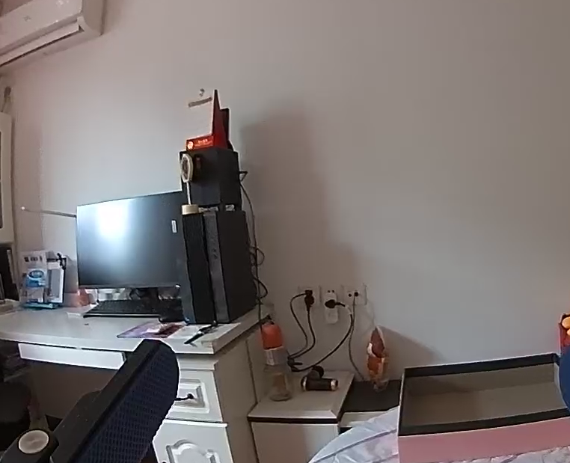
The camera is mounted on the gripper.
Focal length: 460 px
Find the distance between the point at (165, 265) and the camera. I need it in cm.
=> 170.4cm
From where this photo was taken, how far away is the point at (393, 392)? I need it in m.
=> 1.517m
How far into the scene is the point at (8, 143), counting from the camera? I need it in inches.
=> 84.6in
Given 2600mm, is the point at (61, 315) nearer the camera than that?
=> yes
